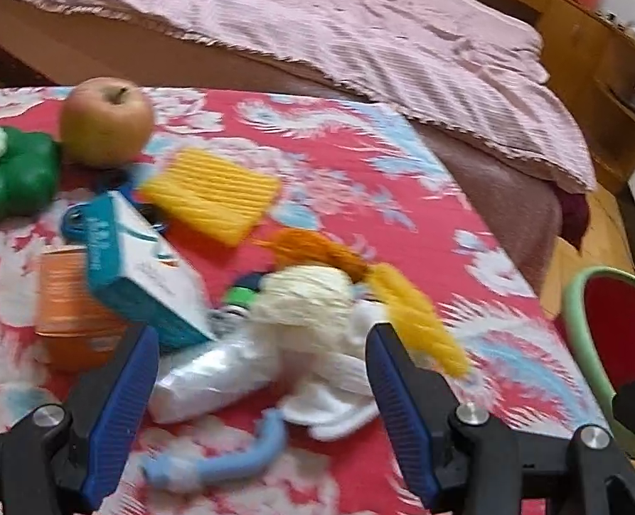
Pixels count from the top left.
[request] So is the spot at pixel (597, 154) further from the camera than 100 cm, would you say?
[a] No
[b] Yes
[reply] b
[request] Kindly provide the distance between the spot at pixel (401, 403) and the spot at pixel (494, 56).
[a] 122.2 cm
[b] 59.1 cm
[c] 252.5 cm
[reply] a
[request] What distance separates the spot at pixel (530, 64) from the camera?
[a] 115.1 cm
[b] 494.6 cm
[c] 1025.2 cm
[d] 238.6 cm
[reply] a
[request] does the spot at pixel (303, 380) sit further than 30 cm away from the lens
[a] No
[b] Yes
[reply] a
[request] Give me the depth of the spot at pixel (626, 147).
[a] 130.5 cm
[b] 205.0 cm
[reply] b
